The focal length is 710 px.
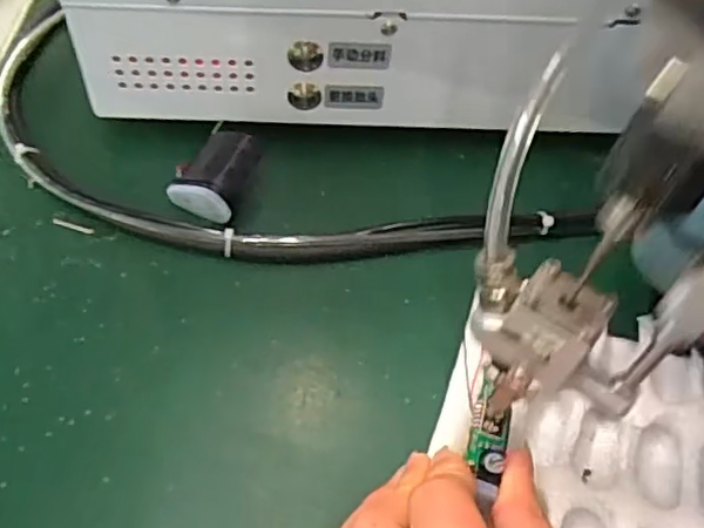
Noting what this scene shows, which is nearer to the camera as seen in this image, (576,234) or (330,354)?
(330,354)

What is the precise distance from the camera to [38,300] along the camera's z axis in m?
0.317

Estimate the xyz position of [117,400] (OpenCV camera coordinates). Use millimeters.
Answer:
(-99, 58, 293)

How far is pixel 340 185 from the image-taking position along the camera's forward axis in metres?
0.379

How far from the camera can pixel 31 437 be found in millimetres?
280

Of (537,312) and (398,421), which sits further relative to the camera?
(398,421)

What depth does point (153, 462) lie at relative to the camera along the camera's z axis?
27.9 cm

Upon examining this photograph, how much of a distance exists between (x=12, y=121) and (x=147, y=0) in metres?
0.114

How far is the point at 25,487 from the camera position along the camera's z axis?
0.879 feet

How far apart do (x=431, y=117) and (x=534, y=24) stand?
70 millimetres

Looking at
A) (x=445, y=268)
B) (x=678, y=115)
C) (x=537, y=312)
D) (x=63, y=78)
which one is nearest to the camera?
(x=678, y=115)

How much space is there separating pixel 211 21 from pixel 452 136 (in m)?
0.140

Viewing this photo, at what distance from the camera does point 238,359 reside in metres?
0.312

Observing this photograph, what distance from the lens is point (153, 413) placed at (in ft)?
0.955

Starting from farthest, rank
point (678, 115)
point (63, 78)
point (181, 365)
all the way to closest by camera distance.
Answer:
point (63, 78)
point (181, 365)
point (678, 115)

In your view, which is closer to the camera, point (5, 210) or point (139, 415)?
point (139, 415)

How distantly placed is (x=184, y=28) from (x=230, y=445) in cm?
19.0

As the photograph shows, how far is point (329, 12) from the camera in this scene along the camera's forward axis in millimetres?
321

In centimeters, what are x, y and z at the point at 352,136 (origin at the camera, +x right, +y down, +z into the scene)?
(0.0, -6.8, 38.1)

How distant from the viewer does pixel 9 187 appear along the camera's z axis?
35.4 cm

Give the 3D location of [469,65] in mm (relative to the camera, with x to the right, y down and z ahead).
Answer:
(57, -96, 350)

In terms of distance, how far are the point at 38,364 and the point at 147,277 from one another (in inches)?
2.45

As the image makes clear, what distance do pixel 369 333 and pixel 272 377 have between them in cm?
4.9
